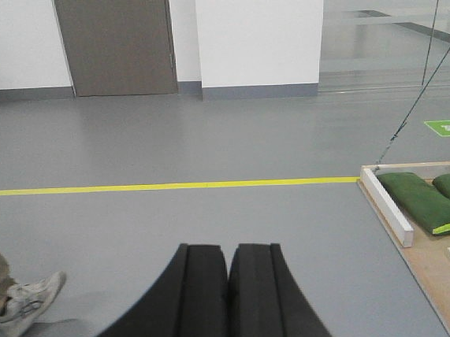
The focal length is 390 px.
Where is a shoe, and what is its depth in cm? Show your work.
Pixel: (31, 299)
Opposite edges: (14, 285), (42, 312)
Size in the image = √((42 − 14)² + (312 − 285)²) = 39 px
Real size ≈ 11.7 cm
Distance = focal length × real size ÷ size in the image = 390 × 11.7 ÷ 39 = 117.0 cm
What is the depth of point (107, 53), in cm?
331.0
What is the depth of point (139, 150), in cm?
241.2
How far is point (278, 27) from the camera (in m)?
2.952
